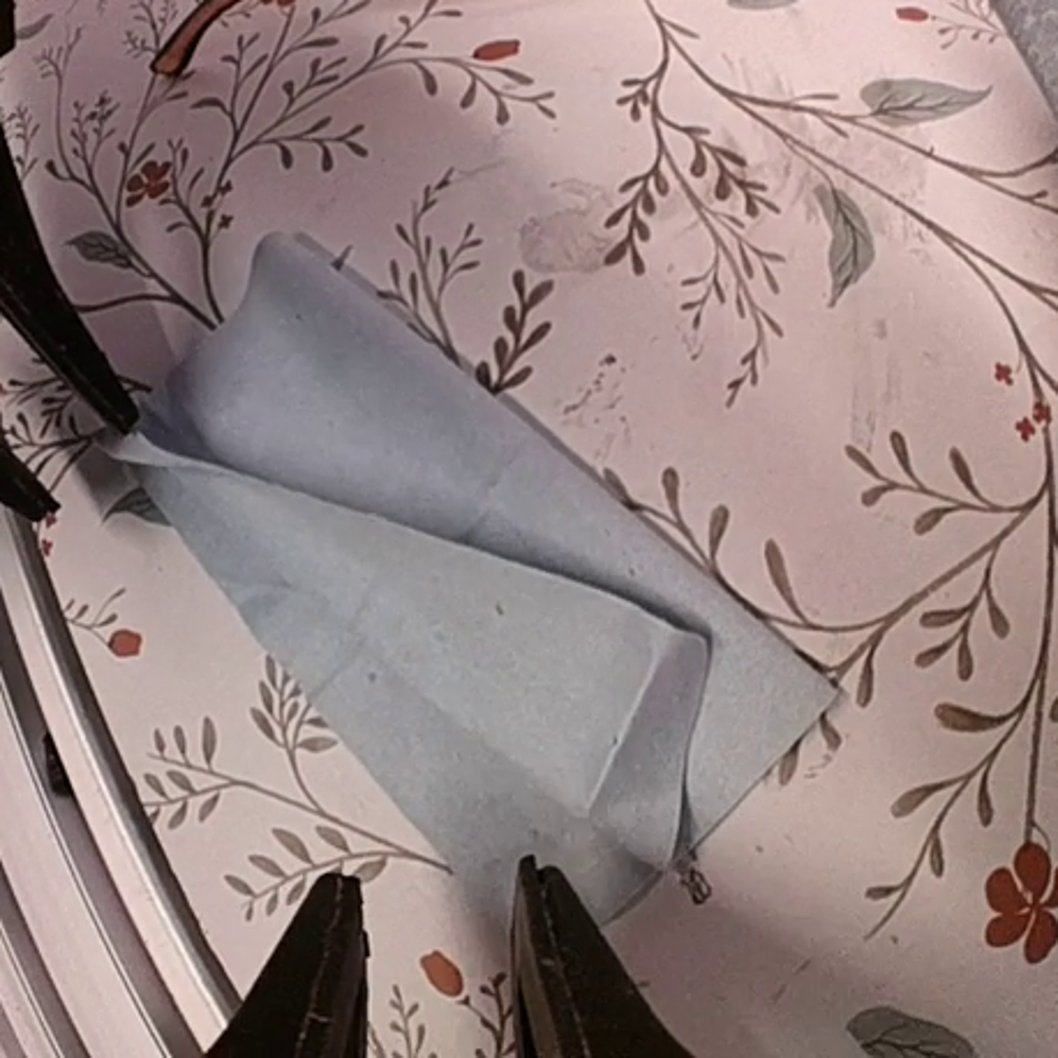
**Question:** Quick one: depth of the pale blue cloth @ (544, 682) (inches)? Just the number.
**Answer:** 4.7

**Question:** I need the width of the pale blue cloth @ (544, 682). Give it in inches. Just the number.
**Answer:** 2.4

